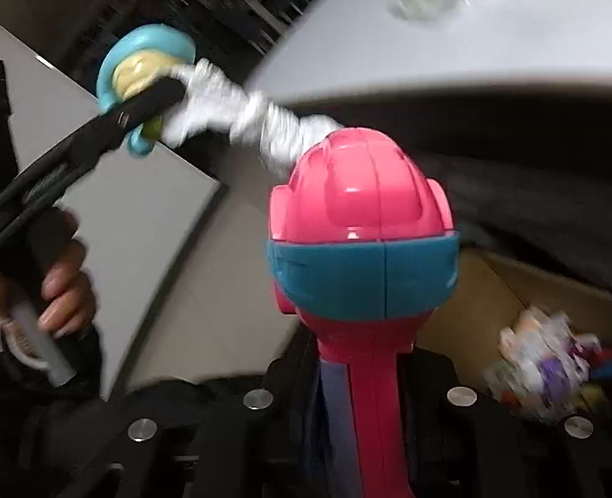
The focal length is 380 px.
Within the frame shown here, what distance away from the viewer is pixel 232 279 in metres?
2.061

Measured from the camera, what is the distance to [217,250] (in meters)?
2.368

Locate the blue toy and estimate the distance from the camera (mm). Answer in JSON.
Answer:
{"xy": [141, 69], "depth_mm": 157}

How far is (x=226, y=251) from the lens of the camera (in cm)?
226.0

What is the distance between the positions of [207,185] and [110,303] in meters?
1.101

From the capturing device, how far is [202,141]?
2871 mm

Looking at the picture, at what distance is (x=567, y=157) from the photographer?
0.517 ft

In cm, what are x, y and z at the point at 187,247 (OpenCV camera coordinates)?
(-83.6, -0.4, 261.3)

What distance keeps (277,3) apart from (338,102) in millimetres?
4273

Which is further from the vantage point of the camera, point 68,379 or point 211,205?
point 211,205

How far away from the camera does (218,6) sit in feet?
13.593

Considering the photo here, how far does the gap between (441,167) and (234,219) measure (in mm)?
2181

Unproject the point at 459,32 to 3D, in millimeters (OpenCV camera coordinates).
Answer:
(85, -125, 182)

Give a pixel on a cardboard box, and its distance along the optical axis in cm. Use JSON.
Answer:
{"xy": [482, 292], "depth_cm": 56.8}

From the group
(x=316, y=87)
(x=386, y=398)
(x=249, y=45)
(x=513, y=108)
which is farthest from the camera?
(x=249, y=45)

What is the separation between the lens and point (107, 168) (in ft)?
7.178

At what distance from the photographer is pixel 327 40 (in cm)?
34.0

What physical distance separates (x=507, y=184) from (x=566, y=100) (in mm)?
122

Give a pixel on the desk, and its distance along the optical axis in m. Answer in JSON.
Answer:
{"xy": [606, 20], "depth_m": 0.105}

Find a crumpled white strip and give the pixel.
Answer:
[257, 119]

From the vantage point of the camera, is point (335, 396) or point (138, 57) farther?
point (138, 57)
